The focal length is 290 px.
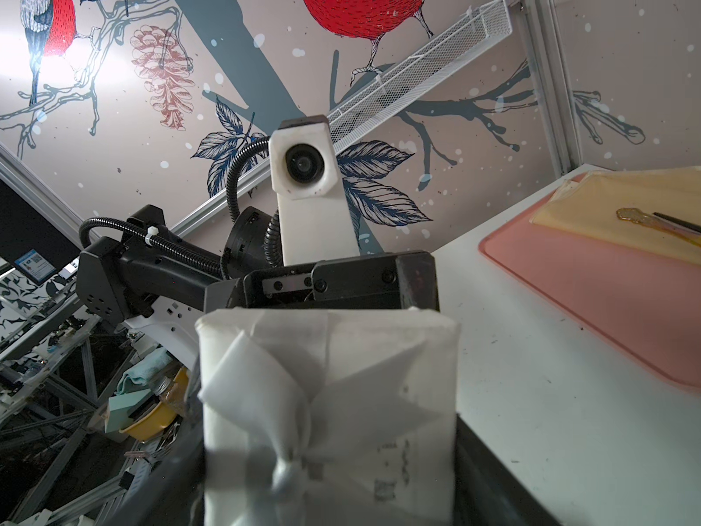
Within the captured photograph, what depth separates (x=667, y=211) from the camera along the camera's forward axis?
0.468 metres

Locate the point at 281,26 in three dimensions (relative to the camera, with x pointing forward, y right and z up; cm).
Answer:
(54.3, -13.1, 41.3)

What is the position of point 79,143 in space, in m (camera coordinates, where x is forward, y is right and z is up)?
(0.576, -0.564, 0.232)

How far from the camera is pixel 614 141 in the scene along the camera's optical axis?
59.1cm

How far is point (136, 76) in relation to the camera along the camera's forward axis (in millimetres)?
542

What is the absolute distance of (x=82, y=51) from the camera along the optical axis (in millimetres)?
513

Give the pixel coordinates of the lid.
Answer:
[323,391]

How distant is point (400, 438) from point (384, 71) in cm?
65.7

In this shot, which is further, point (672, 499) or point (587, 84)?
point (587, 84)

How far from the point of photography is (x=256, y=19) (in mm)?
532

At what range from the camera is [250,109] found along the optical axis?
0.595 metres

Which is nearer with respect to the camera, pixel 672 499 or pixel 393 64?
pixel 672 499

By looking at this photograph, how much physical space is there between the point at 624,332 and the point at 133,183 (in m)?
0.889

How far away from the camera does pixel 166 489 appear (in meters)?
0.064

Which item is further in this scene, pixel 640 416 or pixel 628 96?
pixel 628 96

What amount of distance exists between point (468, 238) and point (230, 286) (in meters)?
0.623

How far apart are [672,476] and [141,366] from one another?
3.220 ft

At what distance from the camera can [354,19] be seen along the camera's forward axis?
1.816 ft
